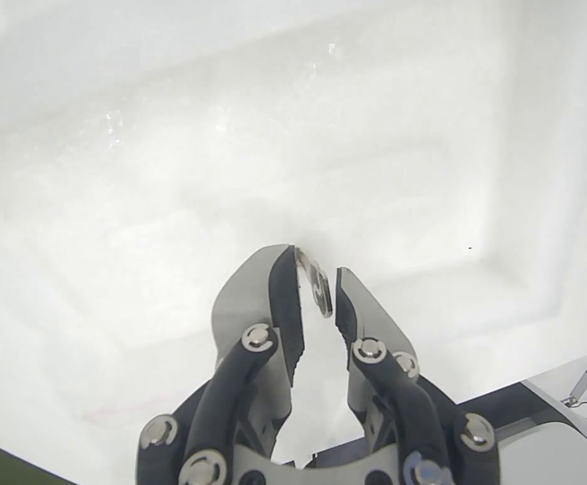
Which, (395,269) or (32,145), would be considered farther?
(395,269)

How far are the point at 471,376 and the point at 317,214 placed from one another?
21.6 cm

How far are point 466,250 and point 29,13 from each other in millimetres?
219

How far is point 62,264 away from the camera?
6.00 inches

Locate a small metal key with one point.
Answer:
(317, 286)

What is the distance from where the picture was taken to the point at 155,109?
0.411ft

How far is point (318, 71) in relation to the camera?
119 mm

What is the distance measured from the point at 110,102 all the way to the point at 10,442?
11.90 inches

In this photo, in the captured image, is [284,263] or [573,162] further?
[573,162]

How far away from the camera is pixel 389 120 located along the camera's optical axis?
12.8cm

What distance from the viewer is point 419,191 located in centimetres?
14.4

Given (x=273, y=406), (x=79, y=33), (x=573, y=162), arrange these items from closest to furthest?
(x=273, y=406) < (x=79, y=33) < (x=573, y=162)

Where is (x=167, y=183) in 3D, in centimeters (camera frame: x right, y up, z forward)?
(-5.6, 2.6, 13.9)

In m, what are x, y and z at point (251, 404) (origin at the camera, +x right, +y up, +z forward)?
(-0.012, -0.043, 0.078)

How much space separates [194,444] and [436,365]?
223 mm

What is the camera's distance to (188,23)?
114 millimetres

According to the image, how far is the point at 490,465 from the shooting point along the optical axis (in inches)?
2.25

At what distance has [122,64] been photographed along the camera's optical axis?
0.12 m
